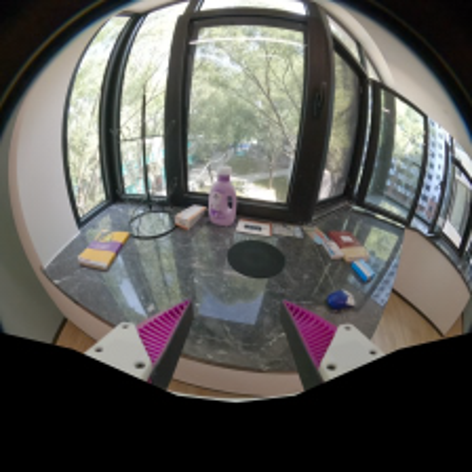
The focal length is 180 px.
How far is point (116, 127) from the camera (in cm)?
76.4
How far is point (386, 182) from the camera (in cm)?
105.8
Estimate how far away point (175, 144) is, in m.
0.772
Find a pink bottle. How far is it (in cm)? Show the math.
Pixel: (220, 211)
Endpoints: (209, 195), (234, 195)
Size in pixels = 234 − 209 = 25 px
Real size ≈ 11.3 cm
Depth = focal length × real size / size in pixels = 180 × 11.3 / 25 = 81.4 cm
